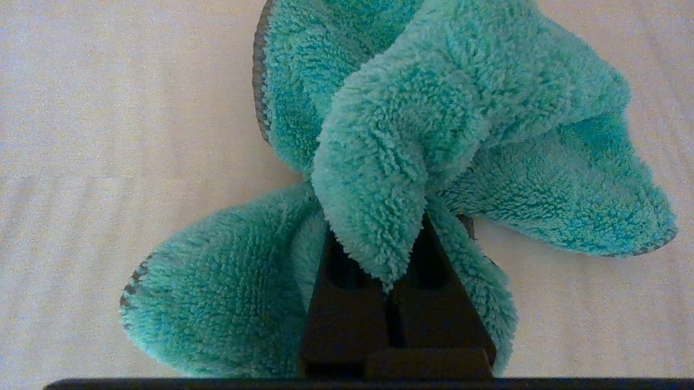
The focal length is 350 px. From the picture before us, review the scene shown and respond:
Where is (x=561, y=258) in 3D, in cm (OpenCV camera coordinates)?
(8.2, 2.4, 13.4)

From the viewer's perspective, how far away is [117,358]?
105 millimetres

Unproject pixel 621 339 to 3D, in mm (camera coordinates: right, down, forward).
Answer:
(100, 53, 127)

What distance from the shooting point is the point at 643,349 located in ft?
0.416

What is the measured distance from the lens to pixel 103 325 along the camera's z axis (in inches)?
4.23

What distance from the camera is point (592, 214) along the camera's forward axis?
118 mm

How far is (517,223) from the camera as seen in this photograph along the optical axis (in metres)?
0.121

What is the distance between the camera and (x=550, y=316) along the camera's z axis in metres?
0.126

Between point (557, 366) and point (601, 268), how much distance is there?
0.043 m

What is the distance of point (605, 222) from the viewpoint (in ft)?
0.388

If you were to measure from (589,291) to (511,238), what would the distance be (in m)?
0.035

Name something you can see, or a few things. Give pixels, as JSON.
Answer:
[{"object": "cloth", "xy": [412, 140]}]

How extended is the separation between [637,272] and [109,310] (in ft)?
0.629

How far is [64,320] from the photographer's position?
10.6 cm
